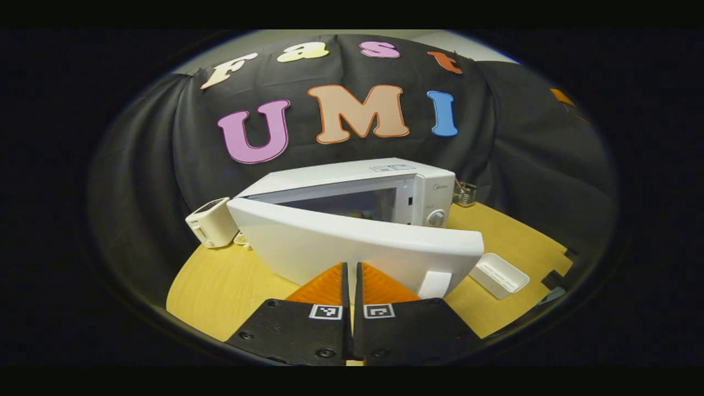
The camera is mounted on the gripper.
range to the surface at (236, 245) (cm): 49.9
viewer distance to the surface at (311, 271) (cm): 22.8
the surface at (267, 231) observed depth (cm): 21.3
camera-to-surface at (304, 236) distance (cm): 17.6
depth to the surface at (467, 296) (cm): 24.2
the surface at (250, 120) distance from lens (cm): 49.5
